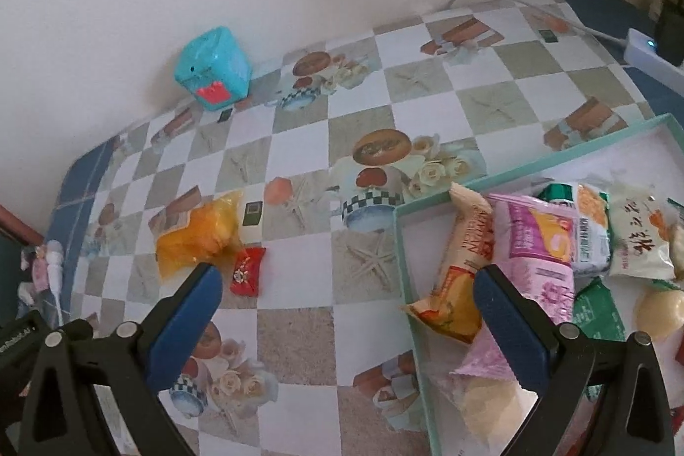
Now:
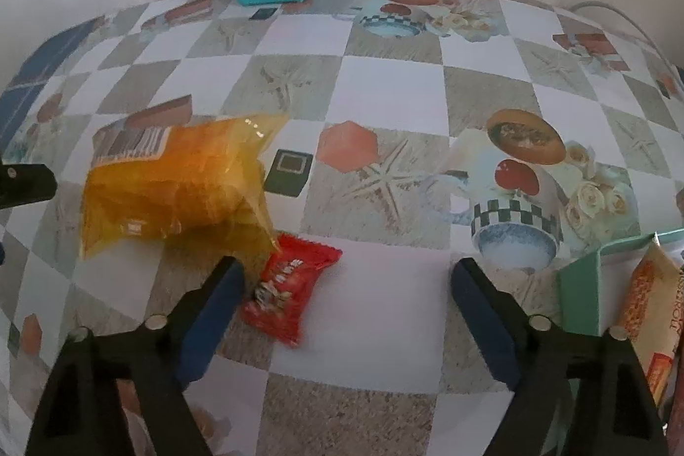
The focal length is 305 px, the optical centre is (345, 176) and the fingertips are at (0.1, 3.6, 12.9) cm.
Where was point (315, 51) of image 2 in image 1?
[257, 136]
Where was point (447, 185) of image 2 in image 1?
[327, 196]
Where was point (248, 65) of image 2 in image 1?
[223, 157]
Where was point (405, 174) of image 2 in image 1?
[306, 197]
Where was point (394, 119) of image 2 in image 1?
[300, 167]
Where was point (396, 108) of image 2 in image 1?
[300, 160]
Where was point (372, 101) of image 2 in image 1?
[288, 160]
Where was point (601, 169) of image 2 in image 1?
[443, 147]
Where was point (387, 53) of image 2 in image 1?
[295, 124]
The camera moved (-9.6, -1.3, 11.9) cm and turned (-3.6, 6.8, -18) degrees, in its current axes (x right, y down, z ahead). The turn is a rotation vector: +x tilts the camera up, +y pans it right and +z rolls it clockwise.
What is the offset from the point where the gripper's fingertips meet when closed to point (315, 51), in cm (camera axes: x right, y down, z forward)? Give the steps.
In image 1: (257, 136)
Lens distortion: small
Corrected for the turn = (257, 136) rotated by (3.6, -6.8, 18) degrees = (236, 82)
Disparity in x = 236 − 315 = -79 px
Pixels from centre = 236 − 345 = -109 px
Depth = (focal length × move right − pixels from centre × move ahead) / disparity = (305 × (-9.6) − (-109) × 11.9) / (-79) = (-2928 − (-1297.1)) / (-79) = -1630.9 / (-79) = 20.6 cm
Right of the camera ≈ -2.1 cm
Down from the camera ≈ -9.0 cm
From the fingertips = (right, down, depth) − fingertips = (-2.1, -9.0, 20.6) − (0.1, 3.6, 12.9) = (-2.2, -12.6, 7.7) cm
If I closed now, would that point be between the fingertips? no
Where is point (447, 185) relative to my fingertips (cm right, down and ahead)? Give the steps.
In image 1: (327, 196)
Lens distortion: small
Corrected for the turn = (327, 196) rotated by (3.6, -6.8, 18) degrees = (288, 165)
Disparity in x = 288 − 447 = -159 px
Pixels from centre = 288 − 345 = -57 px
Depth = (focal length × move right − pixels from centre × move ahead) / disparity = (305 × (-9.6) − (-57) × 11.9) / (-159) = (-2928 − (-678.3)) / (-159) = -2249.7 / (-159) = 14.1 cm
Right of the camera ≈ 4.9 cm
Down from the camera ≈ 0.4 cm
From the fingertips = (right, down, depth) − fingertips = (4.9, 0.4, 14.1) − (0.1, 3.6, 12.9) = (4.8, -3.2, 1.2) cm
If I closed now, would that point be between the fingertips? no
